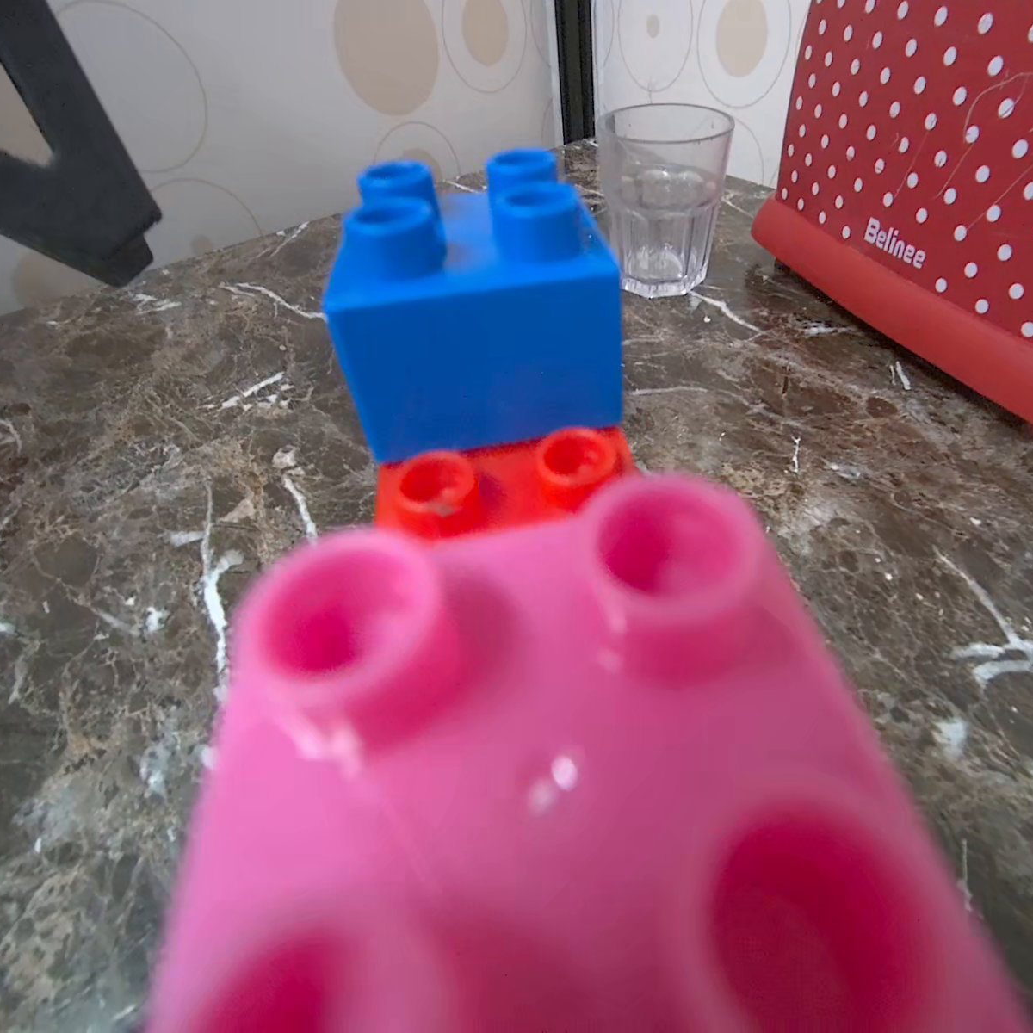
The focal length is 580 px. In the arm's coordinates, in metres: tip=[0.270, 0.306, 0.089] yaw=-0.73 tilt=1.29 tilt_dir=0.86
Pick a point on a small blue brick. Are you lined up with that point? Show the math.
Small blue brick: at (478, 330)
Where the gripper would land, going straight down: (609, 969)
Error right in the image: about -0.011 m
Error up in the image: about 0.023 m
Image right, in the arm's axes = (cos(yaw), sin(yaw)) = (cos(-0.73), sin(-0.73)) = (0.745, -0.667)
Image up, in the arm's axes = (-sin(yaw), cos(yaw)) = (0.667, 0.745)
Move = error right * image right + error up * image up = -0.011 * (0.745, -0.667) + 0.023 * (0.667, 0.745) = (0.007, 0.024) m
New position = tip + move = (0.270, 0.306) + (0.007, 0.024) = (0.277, 0.330) m
Distance to move = sqrt(0.007^2 + 0.024^2) = 0.025 m
Lined up (within 0.02 m)? 0.025 >= 0.02, so no
